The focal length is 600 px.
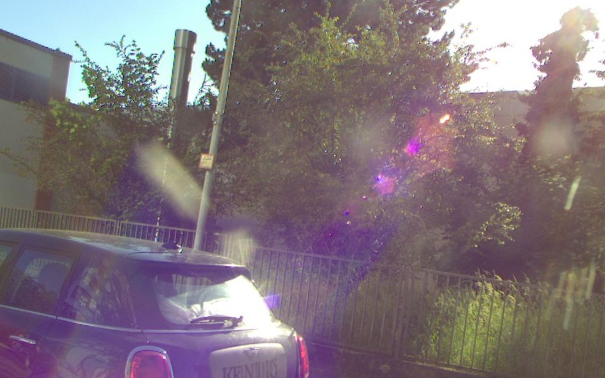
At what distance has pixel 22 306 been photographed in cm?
366

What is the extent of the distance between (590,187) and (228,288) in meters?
13.1

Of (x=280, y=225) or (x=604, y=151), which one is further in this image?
(x=604, y=151)

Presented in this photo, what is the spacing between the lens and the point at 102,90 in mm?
14065

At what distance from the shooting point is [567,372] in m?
6.86

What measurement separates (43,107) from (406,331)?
490 inches

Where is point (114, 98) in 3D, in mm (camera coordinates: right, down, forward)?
(-4936, -2247, 16319)

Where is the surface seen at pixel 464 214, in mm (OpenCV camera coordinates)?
(3039, 473, 11284)

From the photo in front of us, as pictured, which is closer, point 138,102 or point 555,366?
point 555,366

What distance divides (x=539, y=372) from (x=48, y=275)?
5470 millimetres

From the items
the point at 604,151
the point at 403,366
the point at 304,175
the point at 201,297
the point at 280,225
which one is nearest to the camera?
the point at 201,297

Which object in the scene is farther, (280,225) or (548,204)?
(548,204)

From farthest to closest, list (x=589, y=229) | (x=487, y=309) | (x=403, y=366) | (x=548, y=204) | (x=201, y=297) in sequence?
(x=548, y=204)
(x=589, y=229)
(x=487, y=309)
(x=403, y=366)
(x=201, y=297)

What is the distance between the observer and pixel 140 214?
47.6ft

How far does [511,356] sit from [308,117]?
599cm

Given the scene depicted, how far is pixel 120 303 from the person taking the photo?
3.10m

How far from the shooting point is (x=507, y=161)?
10.5 meters

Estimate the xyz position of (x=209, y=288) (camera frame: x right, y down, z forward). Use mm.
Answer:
(-567, 590, 3674)

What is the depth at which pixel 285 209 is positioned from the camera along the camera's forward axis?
10515 millimetres

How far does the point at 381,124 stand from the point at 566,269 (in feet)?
23.8

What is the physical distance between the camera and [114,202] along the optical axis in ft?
50.4

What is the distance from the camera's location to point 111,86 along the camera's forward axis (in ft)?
46.2

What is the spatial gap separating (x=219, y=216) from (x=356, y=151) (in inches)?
201
